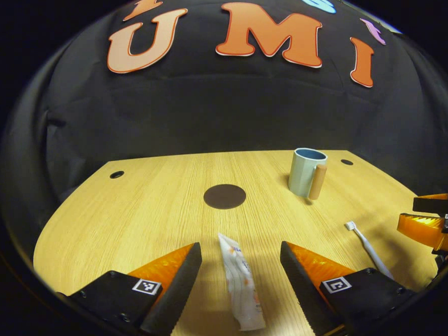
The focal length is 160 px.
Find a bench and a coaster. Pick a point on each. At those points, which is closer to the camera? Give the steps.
Bench: pixel (144, 214), depth ≈ 29.0 cm
Coaster: pixel (225, 196), depth ≈ 36.1 cm
Depths: 29.0 < 36.1
Answer: bench
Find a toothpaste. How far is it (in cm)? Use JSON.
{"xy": [241, 287], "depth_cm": 16.3}
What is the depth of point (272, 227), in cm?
27.7
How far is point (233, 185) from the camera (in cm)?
39.6
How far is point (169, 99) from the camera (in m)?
0.447
